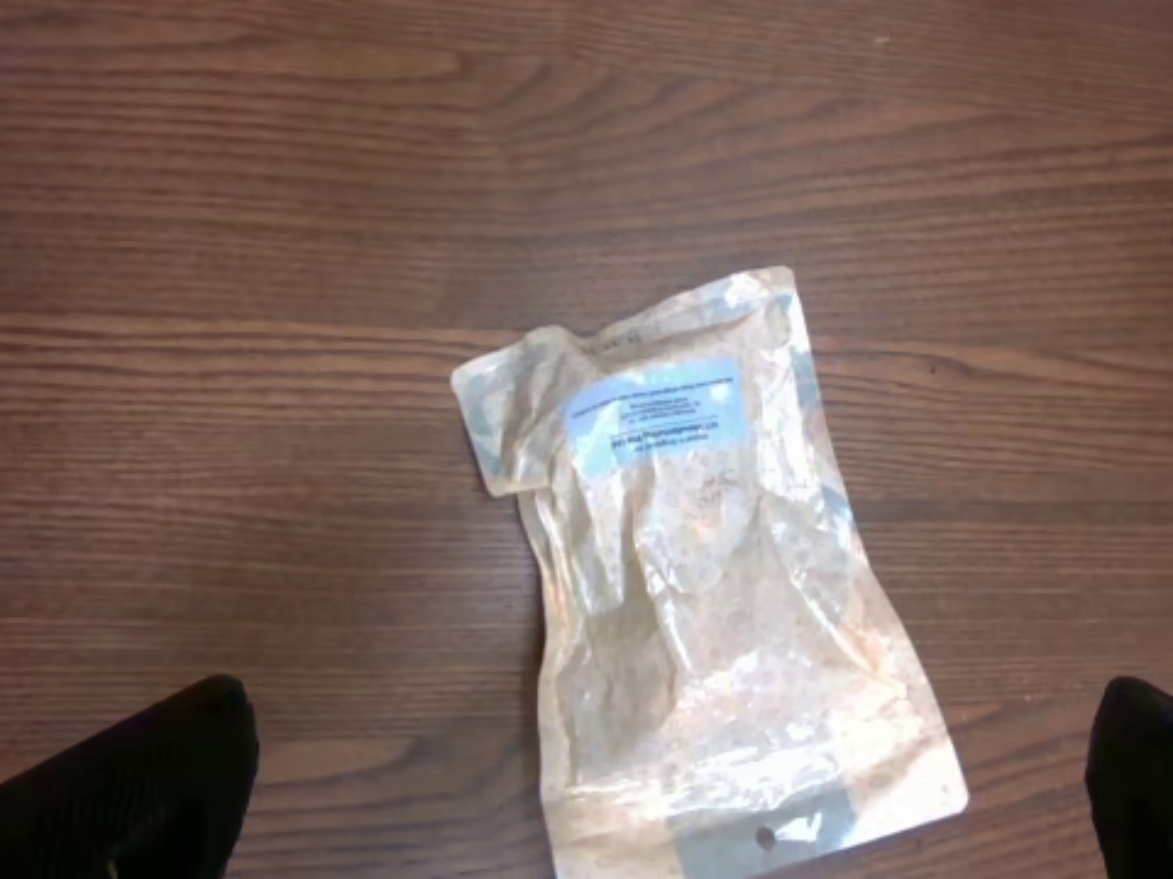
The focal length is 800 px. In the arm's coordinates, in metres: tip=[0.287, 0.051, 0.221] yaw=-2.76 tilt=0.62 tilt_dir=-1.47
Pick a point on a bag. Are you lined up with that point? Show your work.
Bag: pixel (749, 748)
Going straight down, the gripper lands at: (545, 604)
Gap right in the image ≈ 0.076 m
Gap up in the image ≈ -0.052 m
Image right, in the arm's axes = (cos(yaw), sin(yaw)) = (cos(-2.76), sin(-2.76)) = (-0.928, -0.372)
Image up, in the arm's axes = (-sin(yaw), cos(yaw)) = (0.372, -0.928)
Move = gap right * image right + gap up * image up = 0.076 * (-0.928, -0.372) + (-0.052) * (0.372, -0.928) = (-0.090, 0.020) m
Goal = tip + move = (0.287, 0.051) + (-0.090, 0.020) = (0.197, 0.071) m
Length of the move = sqrt((-0.090)^2 + 0.020^2) = 0.092 m
Lined up (within 0.02 m)? 0.092 >= 0.02, so no
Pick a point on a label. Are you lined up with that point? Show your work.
Label: pixel (658, 411)
Going straight down, the gripper lands at: (545, 604)
Gap right in the image ≈ 0.039 m
Gap up in the image ≈ 0.074 m
Image right, in the arm's axes = (cos(yaw), sin(yaw)) = (cos(-2.76), sin(-2.76)) = (-0.928, -0.372)
Image up, in the arm's axes = (-sin(yaw), cos(yaw)) = (0.372, -0.928)
Move = gap right * image right + gap up * image up = 0.039 * (-0.928, -0.372) + 0.074 * (0.372, -0.928) = (-0.009, -0.083) m
Goal = tip + move = (0.287, 0.051) + (-0.009, -0.083) = (0.278, -0.032) m
Length of the move = sqrt((-0.009)^2 + (-0.083)^2) = 0.083 m
Lined up (within 0.02 m)? 0.083 >= 0.02, so no
